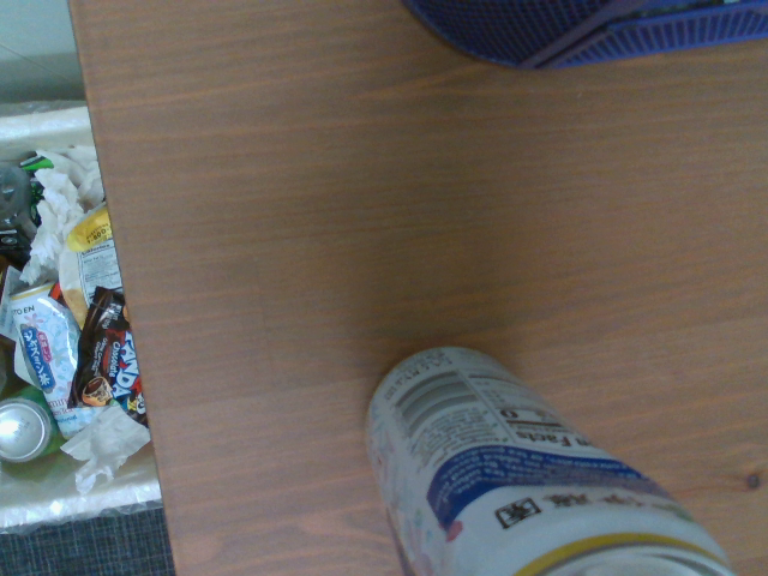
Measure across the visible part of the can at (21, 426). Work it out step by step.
Real size ≈ 5.7 cm
Edge pixels: (9, 399), (35, 458)
Size in the image = √((35 − 9)² + (458 − 399)²) = 64 px
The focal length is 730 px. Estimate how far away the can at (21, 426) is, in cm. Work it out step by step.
Depth = focal length × real size / size in the image = 730 × 5.7 / 64 = 65.0 cm
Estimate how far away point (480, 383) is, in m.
0.202
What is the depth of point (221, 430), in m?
0.241
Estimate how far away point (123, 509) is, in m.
0.626
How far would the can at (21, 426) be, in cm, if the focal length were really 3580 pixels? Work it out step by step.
Depth = focal length × real size / size in the image = 3580 × 5.7 / 64 = 318.8 cm
